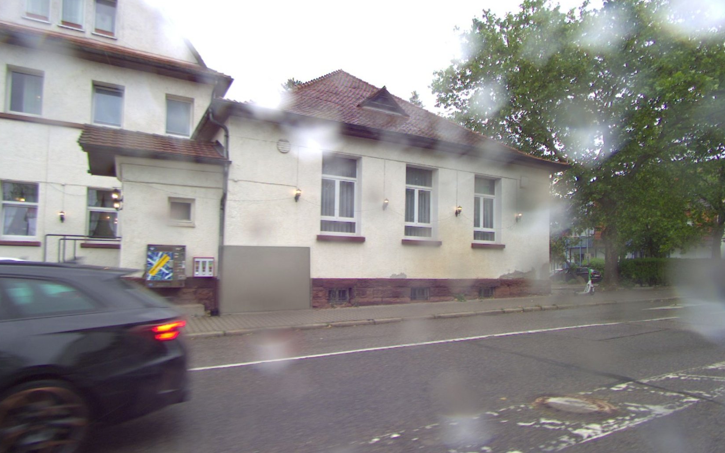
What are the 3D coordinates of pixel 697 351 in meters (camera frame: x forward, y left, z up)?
(6.64, -5.01, -1.80)

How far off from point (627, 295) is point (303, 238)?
12.2 meters

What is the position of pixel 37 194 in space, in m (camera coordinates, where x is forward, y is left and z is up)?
(13.40, 10.32, 0.99)

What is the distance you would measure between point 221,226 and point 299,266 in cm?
244

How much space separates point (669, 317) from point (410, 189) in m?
7.95

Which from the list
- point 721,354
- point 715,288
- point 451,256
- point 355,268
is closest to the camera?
point 721,354

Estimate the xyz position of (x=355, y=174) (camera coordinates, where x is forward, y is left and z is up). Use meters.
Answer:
(13.77, 0.23, 1.57)

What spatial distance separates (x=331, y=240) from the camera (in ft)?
42.6

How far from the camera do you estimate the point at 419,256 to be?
14.6m

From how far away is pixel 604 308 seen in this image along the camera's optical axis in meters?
12.8

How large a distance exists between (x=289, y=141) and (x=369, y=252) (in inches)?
160

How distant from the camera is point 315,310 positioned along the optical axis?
11710mm

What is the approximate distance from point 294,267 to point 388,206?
12.9 ft

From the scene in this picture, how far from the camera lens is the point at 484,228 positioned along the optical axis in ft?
54.7

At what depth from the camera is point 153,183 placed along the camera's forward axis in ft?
36.0

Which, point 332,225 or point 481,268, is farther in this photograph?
point 481,268

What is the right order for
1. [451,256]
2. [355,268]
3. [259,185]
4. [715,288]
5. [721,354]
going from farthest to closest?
1. [715,288]
2. [451,256]
3. [355,268]
4. [259,185]
5. [721,354]

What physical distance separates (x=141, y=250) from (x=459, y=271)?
10213 millimetres

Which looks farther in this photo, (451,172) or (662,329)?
(451,172)

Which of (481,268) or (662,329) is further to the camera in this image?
(481,268)

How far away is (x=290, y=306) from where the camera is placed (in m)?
11.5

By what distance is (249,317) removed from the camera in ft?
36.5

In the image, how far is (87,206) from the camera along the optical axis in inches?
564
